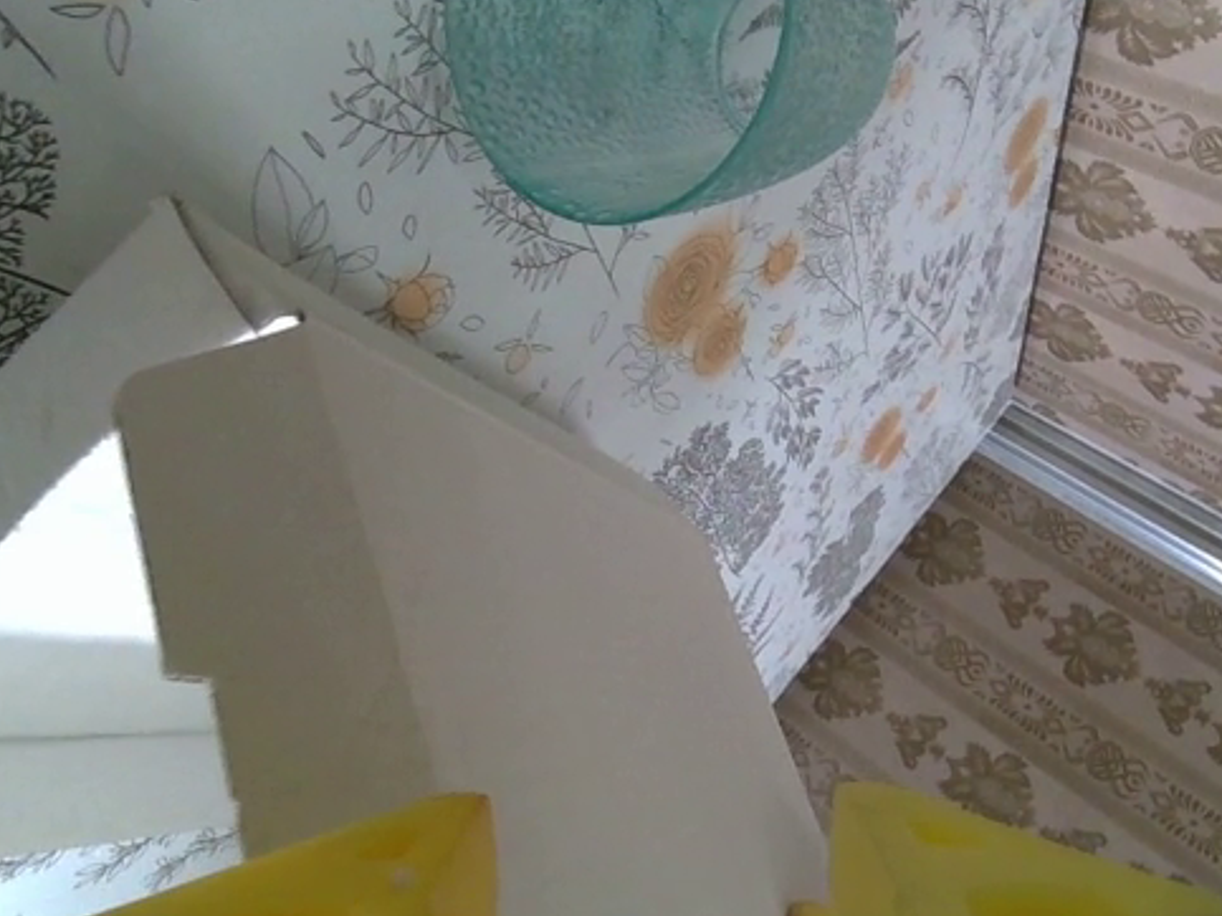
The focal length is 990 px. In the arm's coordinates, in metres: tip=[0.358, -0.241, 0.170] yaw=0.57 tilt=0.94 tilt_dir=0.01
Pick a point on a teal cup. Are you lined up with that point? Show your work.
Teal cup: at (651, 31)
Going straight down, the gripper lands at: (227, 464)
Error right in the image ≈ 0.163 m
Error up in the image ≈ -0.031 m (as if seen from straight overhead; perspective puts the point's pixel above the landing spot)
Image right, in the arm's axes = (cos(yaw), sin(yaw)) = (cos(0.57), sin(0.57)) = (0.842, 0.540)
Image up, in the arm's axes = (-sin(yaw), cos(yaw)) = (-0.540, 0.842)
Move = error right · image right + error up · image up = 0.163 · (0.842, 0.540) + (-0.031) · (-0.540, 0.842) = (0.154, 0.062) m
Target = tip + move = (0.358, -0.241) + (0.154, 0.062) = (0.512, -0.179) m
Distance to move = √(0.154² + 0.062²) = 0.166 m
Lined up (within 0.02 m)? 0.166 ≥ 0.02, so no
